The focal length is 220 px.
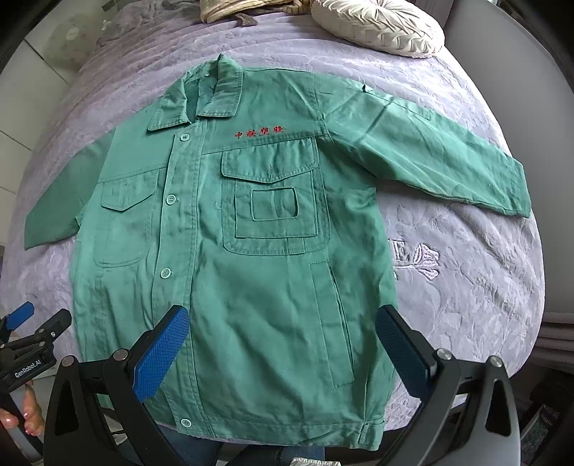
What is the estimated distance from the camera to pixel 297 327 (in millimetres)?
218

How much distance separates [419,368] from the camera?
0.063 m

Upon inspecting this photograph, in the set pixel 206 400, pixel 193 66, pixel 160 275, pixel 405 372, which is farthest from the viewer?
pixel 193 66

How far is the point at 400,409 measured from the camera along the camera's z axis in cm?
18.1

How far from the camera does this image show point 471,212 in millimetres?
245

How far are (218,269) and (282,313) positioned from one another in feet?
0.287

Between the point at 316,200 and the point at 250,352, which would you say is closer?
the point at 250,352

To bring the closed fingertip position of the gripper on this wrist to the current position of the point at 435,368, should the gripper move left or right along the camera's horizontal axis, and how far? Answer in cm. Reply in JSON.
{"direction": "right", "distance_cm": 5.6}

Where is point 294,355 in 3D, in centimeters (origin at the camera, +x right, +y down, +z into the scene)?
(1.2, 11.4, 20.8)

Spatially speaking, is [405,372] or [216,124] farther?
[216,124]

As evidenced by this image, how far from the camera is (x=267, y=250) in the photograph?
250 mm

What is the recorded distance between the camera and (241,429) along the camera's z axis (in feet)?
0.611

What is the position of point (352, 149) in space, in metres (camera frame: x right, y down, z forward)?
(0.090, -0.125, 0.262)

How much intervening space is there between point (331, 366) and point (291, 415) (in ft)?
0.235

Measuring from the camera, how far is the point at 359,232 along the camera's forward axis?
245 millimetres

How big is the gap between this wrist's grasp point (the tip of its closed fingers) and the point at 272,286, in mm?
107

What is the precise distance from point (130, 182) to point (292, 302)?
31.7 cm

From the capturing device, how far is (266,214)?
266mm

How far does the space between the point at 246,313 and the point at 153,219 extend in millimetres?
191

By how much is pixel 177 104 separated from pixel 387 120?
0.371 meters

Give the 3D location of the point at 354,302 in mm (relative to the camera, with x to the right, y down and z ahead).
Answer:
(74, 60, 217)

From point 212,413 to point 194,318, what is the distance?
0.386 ft

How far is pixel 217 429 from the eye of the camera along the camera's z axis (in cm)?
19.0

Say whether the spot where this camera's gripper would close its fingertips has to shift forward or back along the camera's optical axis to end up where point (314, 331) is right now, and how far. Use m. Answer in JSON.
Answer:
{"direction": "forward", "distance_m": 0.085}

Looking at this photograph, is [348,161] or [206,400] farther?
[348,161]

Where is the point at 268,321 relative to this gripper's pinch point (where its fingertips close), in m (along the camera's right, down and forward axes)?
(-0.017, 0.044, 0.094)

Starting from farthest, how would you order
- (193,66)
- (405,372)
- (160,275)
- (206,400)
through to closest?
(193,66) > (160,275) > (206,400) > (405,372)
